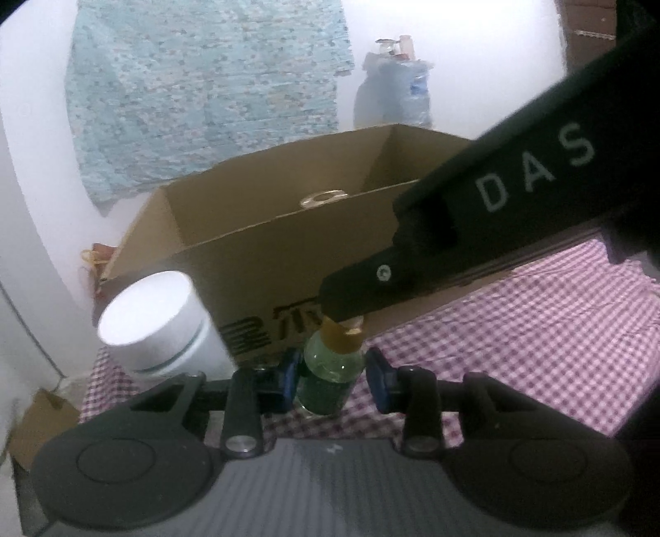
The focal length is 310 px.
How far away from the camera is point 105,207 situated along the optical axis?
1132 millimetres

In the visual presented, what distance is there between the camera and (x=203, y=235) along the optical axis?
346 mm

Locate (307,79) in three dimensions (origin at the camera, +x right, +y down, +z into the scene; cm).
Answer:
(-13.3, -98.4, 123.1)

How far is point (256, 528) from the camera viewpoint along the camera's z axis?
3.7cm

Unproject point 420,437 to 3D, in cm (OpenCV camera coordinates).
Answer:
(2.0, 3.6, 6.3)

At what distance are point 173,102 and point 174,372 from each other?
1.419m

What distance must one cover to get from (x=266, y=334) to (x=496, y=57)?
93.20 inches

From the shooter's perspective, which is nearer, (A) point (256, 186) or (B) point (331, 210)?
(B) point (331, 210)

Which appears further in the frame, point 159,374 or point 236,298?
point 236,298

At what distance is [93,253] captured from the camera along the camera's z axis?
87.0cm

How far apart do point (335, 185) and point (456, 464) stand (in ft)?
1.198

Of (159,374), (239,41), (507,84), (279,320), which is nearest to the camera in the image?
(159,374)

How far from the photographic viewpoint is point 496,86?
5.210 feet

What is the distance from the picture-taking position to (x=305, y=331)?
0.615ft

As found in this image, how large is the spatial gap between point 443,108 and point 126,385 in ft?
6.435

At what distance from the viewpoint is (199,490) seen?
0.139ft

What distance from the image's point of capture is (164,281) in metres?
0.117

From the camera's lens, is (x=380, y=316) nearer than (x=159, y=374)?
No

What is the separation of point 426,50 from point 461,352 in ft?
6.066

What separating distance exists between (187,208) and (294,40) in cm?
131.5

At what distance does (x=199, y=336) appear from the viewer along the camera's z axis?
0.111m

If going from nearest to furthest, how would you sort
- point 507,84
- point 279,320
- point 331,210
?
point 331,210 < point 279,320 < point 507,84

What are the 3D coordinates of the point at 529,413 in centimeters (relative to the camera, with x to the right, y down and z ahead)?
(5.1, 3.4, 6.3)
